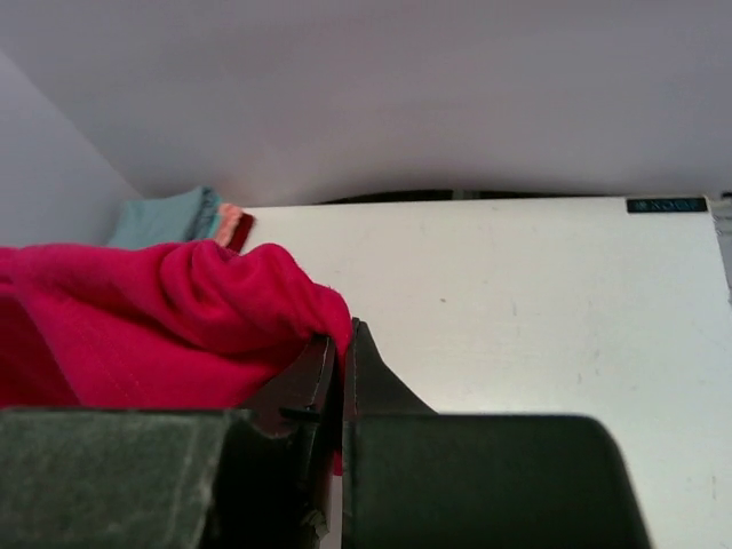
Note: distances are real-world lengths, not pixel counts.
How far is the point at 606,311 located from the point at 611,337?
0.136 feet

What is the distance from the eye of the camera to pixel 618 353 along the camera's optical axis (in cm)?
59.6

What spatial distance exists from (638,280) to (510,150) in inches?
11.16

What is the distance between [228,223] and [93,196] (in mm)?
307

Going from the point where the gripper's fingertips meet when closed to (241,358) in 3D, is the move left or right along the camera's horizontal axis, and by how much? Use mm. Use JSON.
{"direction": "left", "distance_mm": 34}

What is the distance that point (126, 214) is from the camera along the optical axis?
96.0cm

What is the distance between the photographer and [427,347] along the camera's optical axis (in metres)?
0.685

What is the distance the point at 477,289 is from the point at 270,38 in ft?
1.663

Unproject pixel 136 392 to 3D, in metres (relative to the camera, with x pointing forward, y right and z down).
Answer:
(0.149, -0.077, 0.037)

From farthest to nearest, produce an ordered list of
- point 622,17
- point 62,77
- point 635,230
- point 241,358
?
point 62,77 > point 635,230 > point 622,17 > point 241,358

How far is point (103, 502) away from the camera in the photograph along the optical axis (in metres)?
0.029

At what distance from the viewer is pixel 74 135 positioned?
907 mm

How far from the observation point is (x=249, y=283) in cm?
13.3

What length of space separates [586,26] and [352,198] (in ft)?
1.713

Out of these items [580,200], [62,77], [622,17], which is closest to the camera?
[622,17]

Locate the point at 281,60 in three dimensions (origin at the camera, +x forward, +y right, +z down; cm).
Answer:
(71.2, -13.5, -35.4)

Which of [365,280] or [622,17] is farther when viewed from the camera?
[365,280]

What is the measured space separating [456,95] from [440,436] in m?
0.726

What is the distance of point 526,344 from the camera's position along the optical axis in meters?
0.641

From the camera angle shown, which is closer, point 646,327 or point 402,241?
point 646,327

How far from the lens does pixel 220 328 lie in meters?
0.138

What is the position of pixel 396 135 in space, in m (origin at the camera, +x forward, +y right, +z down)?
(0.782, 0.052, -0.255)

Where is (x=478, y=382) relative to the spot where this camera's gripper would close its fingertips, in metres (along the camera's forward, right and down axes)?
(0.481, 0.165, 0.126)

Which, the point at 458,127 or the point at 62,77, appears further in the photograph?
the point at 62,77

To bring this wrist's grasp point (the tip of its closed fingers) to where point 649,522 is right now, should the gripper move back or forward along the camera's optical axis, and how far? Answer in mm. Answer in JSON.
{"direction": "forward", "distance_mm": 337}

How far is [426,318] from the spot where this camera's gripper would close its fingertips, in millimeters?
575

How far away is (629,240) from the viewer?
68.5cm
